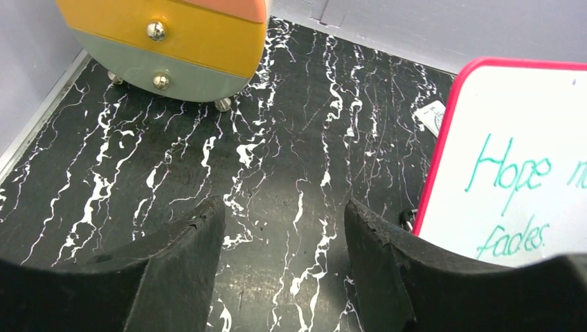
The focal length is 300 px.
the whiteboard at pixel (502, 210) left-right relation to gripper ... right
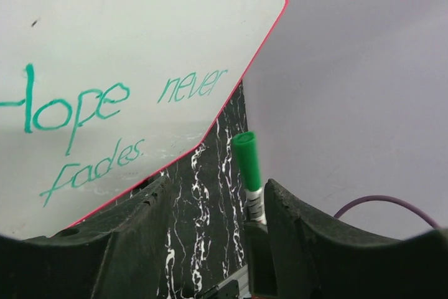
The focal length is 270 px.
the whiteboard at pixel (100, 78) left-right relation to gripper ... left
